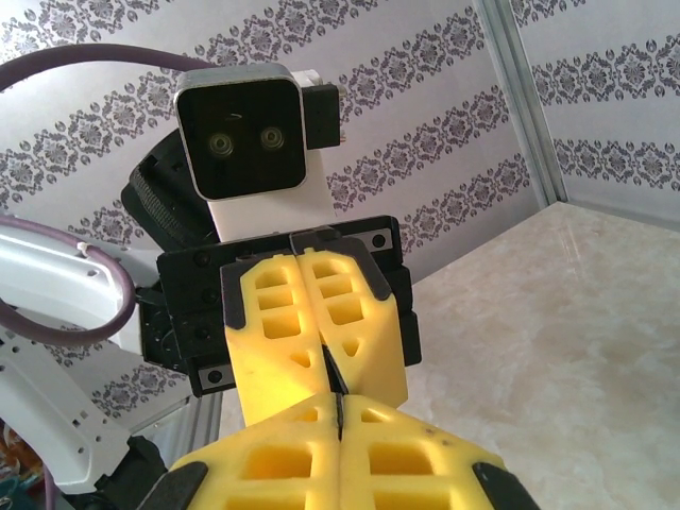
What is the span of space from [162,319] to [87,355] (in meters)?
0.58

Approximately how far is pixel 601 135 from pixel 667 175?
0.11 m

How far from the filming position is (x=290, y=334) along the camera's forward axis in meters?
0.12

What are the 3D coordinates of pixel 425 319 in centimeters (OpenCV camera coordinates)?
(13.3, 9.3, 65.1)

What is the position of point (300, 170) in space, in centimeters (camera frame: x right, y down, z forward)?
(-1.6, -3.5, 16.6)

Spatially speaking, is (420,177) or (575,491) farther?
(420,177)

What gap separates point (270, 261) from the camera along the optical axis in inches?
5.83

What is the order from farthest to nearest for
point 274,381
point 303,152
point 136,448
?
point 136,448 > point 303,152 > point 274,381

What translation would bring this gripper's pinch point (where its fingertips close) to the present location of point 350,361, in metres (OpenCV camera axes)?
(0.002, -0.010, 0.011)

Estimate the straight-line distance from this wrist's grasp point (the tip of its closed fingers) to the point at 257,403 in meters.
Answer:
0.03

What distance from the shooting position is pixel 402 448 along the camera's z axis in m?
0.07

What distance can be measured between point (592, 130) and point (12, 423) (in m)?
0.83

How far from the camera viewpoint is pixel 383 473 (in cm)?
7.3

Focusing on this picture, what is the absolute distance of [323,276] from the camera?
147 millimetres

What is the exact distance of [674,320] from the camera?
435mm

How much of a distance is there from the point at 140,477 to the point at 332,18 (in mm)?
680

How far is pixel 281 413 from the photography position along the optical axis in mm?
81

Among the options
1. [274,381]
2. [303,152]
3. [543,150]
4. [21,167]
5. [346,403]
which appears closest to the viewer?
[346,403]

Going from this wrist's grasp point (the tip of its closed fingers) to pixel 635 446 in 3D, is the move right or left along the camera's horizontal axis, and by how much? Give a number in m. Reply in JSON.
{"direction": "right", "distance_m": 0.249}

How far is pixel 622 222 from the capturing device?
2.035ft

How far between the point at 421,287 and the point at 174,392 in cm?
49.9

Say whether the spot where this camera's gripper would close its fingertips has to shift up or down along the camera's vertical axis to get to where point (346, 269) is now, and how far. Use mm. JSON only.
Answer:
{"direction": "up", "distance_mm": 32}

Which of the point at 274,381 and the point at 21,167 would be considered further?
the point at 21,167

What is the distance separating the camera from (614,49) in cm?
54.0

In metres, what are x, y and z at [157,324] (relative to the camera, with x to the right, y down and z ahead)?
(-0.118, 0.042, 0.270)

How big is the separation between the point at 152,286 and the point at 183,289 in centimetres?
14.0
